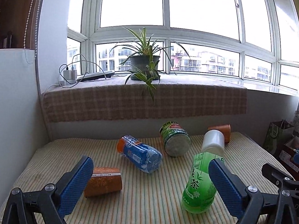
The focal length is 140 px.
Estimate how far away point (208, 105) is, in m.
0.559
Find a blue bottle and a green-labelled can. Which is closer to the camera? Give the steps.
Blue bottle: at (140, 157), depth ≈ 33.5 cm
Green-labelled can: at (175, 141), depth ≈ 39.9 cm
Compare the depths: 33.5 < 39.9
Closer: blue bottle
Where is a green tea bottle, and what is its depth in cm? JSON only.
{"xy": [201, 183], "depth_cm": 19.9}
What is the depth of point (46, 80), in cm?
51.2
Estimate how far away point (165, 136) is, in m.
0.410
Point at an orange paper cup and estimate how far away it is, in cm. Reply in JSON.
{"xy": [104, 182], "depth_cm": 25.5}
